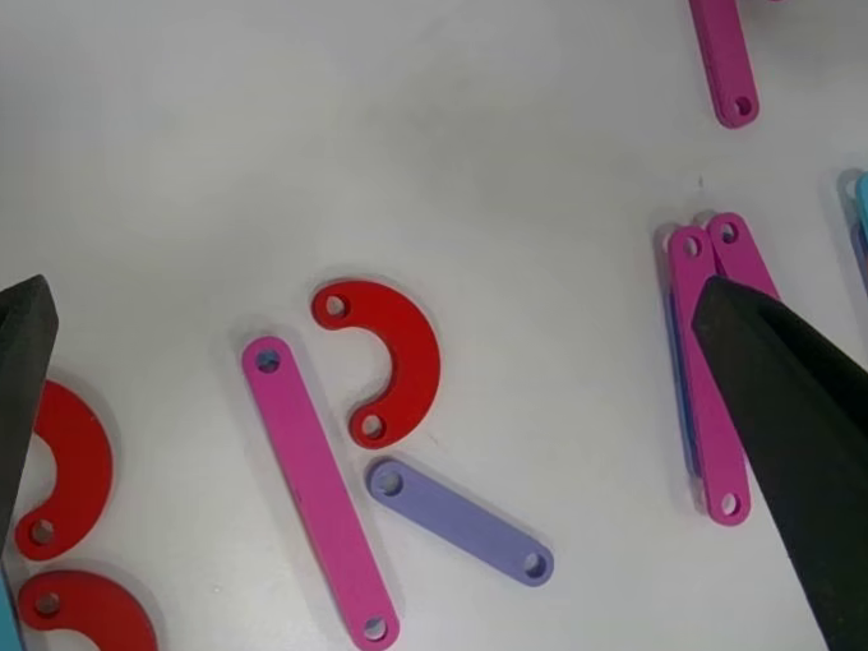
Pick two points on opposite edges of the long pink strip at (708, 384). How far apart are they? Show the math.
True span ~ 13.0 cm
Edge pixels: (685, 227), (730, 525)
Span in the image = sqrt((730 - 685)**2 + (525 - 227)**2) = 301 px
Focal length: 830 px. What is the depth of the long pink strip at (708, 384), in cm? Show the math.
Distance = focal length * true span / span in the image = 830 * 13.0 / 301 = 35.8 cm
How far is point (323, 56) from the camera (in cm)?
34.4
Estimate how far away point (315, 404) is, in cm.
33.3
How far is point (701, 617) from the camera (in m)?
0.358
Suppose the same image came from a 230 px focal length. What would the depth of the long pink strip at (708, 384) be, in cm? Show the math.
Distance = focal length * true span / span in the image = 230 * 13.0 / 301 = 9.9 cm
